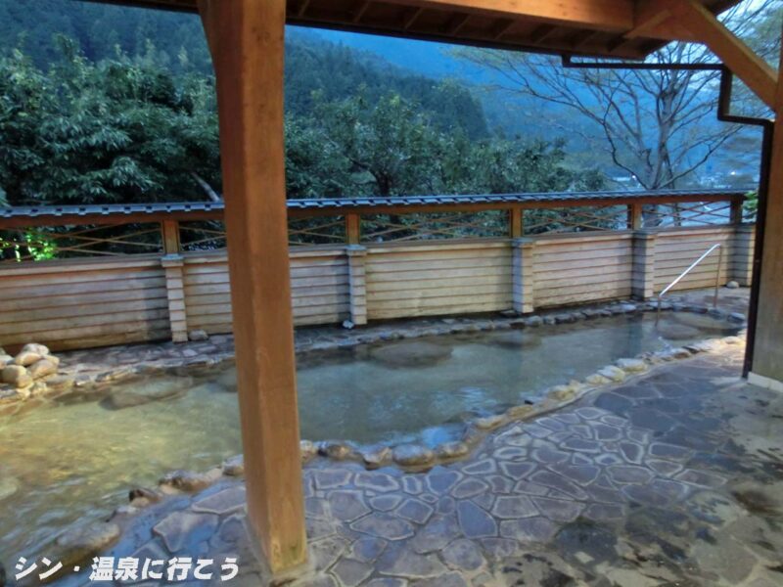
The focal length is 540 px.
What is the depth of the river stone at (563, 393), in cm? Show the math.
Endpoints: (548, 394), (574, 390)
True size ~ 20.0 cm
Size in pixels = sqrt((574 - 548)**2 + (394 - 390)**2) = 26 px
Depth = focal length * true size / size in pixels = 540 * 20.0 / 26 = 415.4 cm
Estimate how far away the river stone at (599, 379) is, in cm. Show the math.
Endpoints: (585, 381), (610, 379)
True size ~ 19.9 cm
Size in pixels = sqrt((610 - 585)**2 + (381 - 379)**2) = 25 px
Depth = focal length * true size / size in pixels = 540 * 19.9 / 25 = 429.8 cm
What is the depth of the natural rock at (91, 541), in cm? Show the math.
Endpoints: (58, 555), (120, 530)
True size ~ 27.7 cm
Size in pixels = sqrt((120 - 58)**2 + (555 - 530)**2) = 67 px
Depth = focal length * true size / size in pixels = 540 * 27.7 / 67 = 223.3 cm
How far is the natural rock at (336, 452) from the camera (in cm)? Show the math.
Endpoints: (318, 449), (354, 452)
True size ~ 20.3 cm
Size in pixels = sqrt((354 - 318)**2 + (452 - 449)**2) = 36 px
Depth = focal length * true size / size in pixels = 540 * 20.3 / 36 = 304.5 cm
